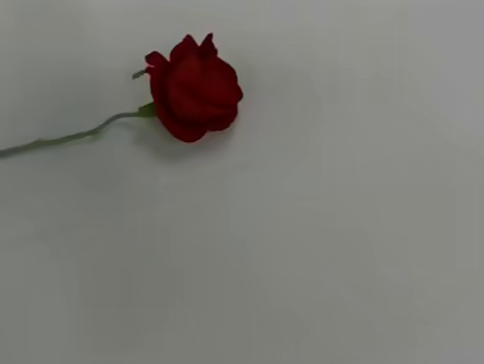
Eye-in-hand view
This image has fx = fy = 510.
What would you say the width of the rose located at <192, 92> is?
7.9 cm
